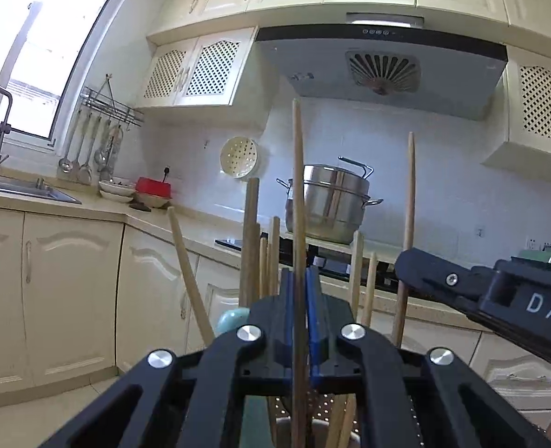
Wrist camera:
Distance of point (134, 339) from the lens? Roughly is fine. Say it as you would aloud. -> thirty-five inches
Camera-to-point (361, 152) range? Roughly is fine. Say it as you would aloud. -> forty-two inches
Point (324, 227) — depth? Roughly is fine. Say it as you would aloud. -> thirty-two inches
